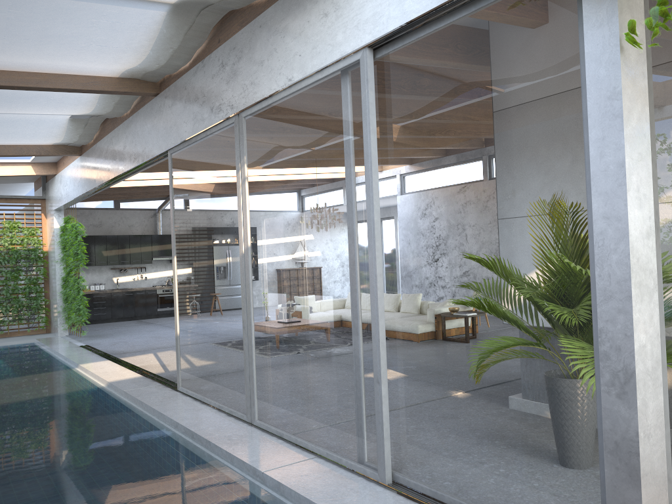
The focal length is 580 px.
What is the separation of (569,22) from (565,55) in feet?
0.46

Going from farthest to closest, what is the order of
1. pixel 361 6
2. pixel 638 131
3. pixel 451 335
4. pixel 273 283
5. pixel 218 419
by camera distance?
pixel 218 419 → pixel 273 283 → pixel 361 6 → pixel 451 335 → pixel 638 131

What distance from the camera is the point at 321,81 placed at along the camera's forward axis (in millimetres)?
4061

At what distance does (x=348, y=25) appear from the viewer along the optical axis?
376 centimetres

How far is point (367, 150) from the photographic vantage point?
12.0ft

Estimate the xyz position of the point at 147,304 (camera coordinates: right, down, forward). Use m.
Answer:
(-5.08, 1.41, 15.72)

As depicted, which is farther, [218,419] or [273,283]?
[218,419]

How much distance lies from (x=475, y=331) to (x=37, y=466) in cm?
351

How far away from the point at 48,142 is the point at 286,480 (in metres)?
7.89

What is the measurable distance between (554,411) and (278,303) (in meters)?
2.46

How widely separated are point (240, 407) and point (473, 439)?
2.72 meters

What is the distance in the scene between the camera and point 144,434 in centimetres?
514

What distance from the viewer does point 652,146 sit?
2465 millimetres

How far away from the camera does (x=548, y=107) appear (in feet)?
8.82

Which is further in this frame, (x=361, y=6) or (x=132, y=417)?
(x=132, y=417)

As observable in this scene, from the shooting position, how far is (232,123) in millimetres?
5243

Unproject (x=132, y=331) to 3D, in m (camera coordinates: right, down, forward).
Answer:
(-4.55, 1.76, 12.99)

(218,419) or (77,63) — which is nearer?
(218,419)

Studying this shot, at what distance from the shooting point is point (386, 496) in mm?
3450

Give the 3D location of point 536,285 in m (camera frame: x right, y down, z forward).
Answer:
(0.95, 0.16, 2.77)

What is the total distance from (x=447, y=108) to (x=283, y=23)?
1850 millimetres

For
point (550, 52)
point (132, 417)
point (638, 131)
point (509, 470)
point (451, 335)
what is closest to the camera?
point (638, 131)

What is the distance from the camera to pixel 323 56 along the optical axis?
4.01 meters
